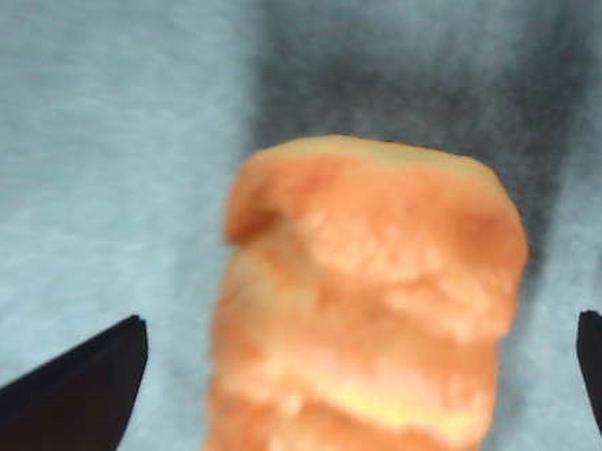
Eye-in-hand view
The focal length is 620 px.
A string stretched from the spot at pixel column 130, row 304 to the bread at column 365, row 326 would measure 8 centimetres.
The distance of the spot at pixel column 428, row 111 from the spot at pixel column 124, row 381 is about 8 centimetres.
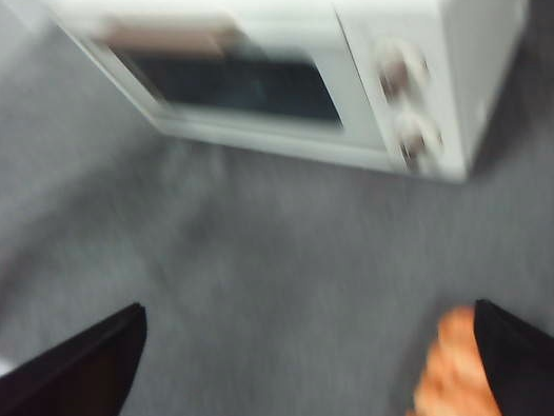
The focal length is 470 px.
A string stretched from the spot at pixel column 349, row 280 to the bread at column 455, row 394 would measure 14 centimetres.
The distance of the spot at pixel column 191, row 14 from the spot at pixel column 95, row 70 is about 46 centimetres.
